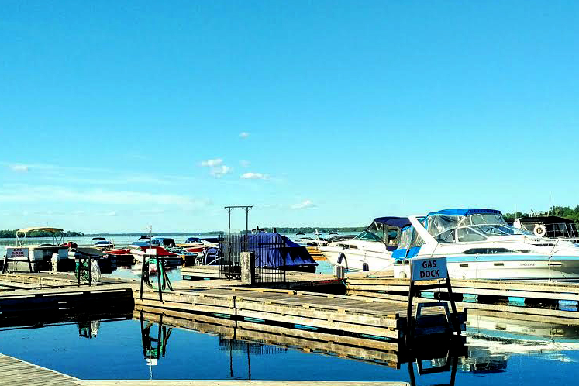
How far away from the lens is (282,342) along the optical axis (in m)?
16.8

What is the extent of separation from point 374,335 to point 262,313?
4167 millimetres

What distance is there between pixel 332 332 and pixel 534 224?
1473 inches

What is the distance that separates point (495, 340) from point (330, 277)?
41.8ft

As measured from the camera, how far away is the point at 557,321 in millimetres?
20684

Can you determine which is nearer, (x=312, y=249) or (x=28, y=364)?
(x=28, y=364)

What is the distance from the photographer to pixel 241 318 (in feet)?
65.2

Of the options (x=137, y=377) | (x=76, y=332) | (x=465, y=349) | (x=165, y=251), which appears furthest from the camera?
(x=165, y=251)

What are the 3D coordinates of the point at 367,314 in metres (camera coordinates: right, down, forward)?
(1.85, 2.87, 15.37)

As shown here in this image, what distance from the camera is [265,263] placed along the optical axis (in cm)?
3499

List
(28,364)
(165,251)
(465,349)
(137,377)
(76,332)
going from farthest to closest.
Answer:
(165,251) > (76,332) > (465,349) > (137,377) > (28,364)

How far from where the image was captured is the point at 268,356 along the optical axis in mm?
14884

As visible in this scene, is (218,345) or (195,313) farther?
(195,313)

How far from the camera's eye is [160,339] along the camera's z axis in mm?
17817

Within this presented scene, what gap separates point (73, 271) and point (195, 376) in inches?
1001

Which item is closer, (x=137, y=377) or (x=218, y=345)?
(x=137, y=377)

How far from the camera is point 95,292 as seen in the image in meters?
24.0

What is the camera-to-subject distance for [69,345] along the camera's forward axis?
55.7 ft

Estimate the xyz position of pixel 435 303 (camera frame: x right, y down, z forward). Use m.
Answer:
(3.45, 2.63, 15.45)

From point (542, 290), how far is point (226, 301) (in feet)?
37.9

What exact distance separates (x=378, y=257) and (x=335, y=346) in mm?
16409

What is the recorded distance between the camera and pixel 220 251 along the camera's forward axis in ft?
117

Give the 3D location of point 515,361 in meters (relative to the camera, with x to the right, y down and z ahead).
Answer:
(4.92, 3.68, 14.14)
